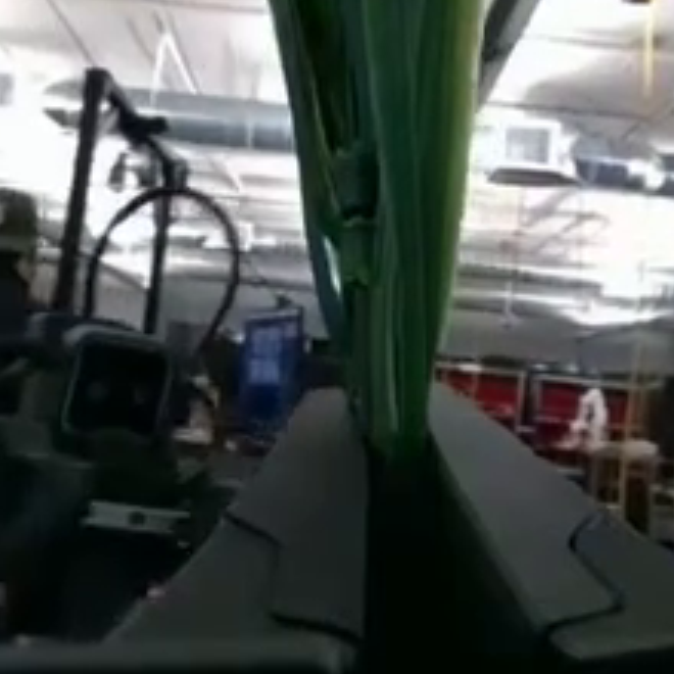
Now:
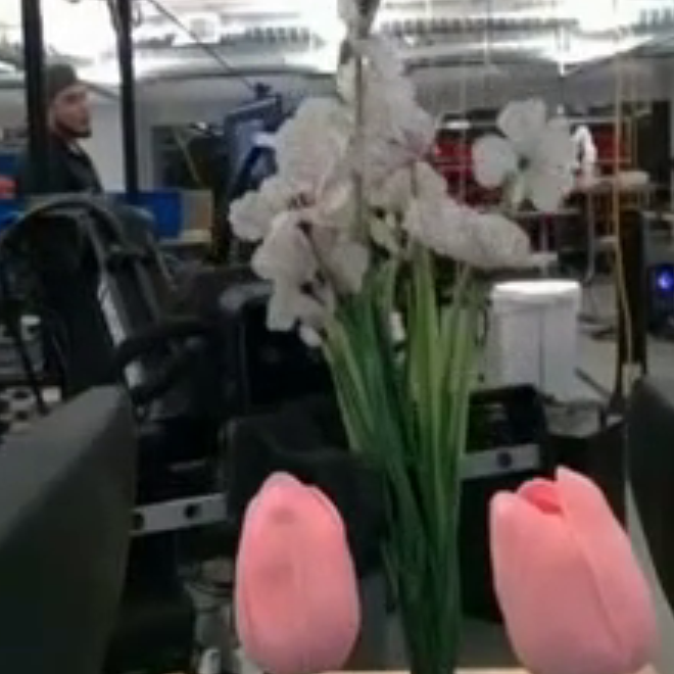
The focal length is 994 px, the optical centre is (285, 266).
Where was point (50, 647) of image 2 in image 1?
on the gripper
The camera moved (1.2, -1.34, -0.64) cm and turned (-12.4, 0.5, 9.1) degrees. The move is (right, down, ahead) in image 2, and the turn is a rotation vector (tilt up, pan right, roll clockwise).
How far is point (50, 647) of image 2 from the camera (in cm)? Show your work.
In image 1: it moves with the camera, so can't triangulate
Depth ~ 7.8 cm
